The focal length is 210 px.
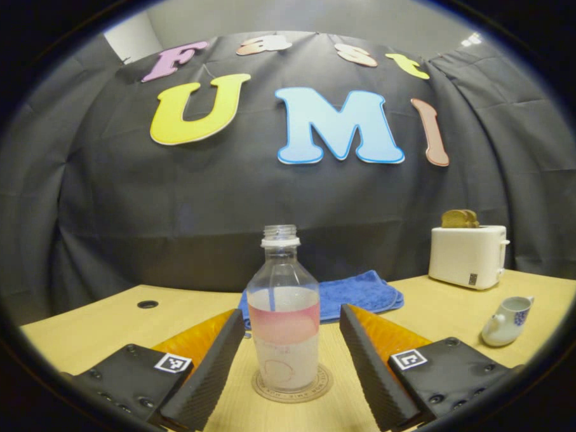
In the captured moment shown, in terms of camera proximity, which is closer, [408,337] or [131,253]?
[408,337]

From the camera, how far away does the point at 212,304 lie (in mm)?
418

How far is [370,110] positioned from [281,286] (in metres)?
0.645

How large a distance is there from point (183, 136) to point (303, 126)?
0.346m

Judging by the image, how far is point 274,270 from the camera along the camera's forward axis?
0.153 metres

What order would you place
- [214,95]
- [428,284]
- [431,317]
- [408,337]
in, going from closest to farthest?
1. [408,337]
2. [431,317]
3. [428,284]
4. [214,95]

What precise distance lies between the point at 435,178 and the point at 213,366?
2.424 feet

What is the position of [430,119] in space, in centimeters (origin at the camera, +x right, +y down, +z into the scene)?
(55.0, -42.7, 55.2)

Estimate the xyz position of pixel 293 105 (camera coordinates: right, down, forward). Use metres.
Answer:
(0.015, -0.369, 0.513)

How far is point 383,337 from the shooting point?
8.8cm

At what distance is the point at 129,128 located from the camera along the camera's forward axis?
490mm

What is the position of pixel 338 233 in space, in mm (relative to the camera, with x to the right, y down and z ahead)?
(127, 50, 501)

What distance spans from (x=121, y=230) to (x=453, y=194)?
110.8cm

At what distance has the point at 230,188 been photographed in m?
0.494

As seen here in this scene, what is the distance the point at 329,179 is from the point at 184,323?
50.6 cm

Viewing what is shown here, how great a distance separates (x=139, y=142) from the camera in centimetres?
48.8

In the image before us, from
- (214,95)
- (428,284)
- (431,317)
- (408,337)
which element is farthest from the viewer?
(214,95)

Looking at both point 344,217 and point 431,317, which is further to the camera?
point 344,217

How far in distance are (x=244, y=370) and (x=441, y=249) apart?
562 millimetres

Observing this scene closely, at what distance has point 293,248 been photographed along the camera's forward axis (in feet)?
0.541

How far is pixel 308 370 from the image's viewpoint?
14.2 centimetres

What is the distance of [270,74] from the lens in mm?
529
